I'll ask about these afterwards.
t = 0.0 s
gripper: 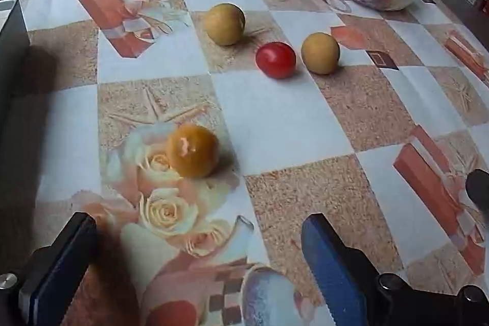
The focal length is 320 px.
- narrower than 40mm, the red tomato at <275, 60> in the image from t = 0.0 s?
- yes
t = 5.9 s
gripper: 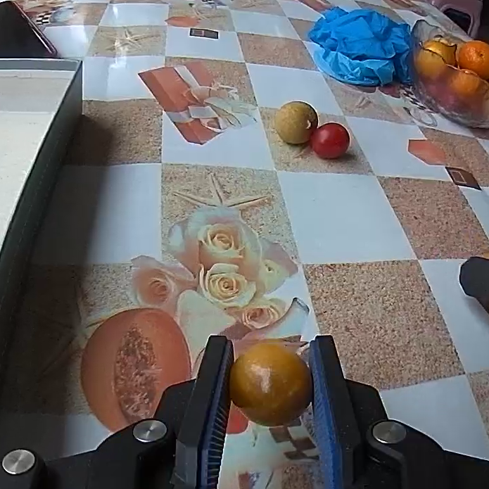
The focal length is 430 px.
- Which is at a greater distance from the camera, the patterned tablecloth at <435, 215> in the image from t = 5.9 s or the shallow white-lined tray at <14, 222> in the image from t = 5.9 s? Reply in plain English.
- As for the patterned tablecloth at <435, 215> in the image from t = 5.9 s and the shallow white-lined tray at <14, 222> in the image from t = 5.9 s, the farther away is the patterned tablecloth.
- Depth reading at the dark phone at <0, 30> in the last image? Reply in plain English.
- The z-distance from the camera to the dark phone at <0, 30> in the last image is 281mm.
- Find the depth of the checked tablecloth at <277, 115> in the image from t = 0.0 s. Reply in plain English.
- The depth at the checked tablecloth at <277, 115> in the image from t = 0.0 s is 163mm.
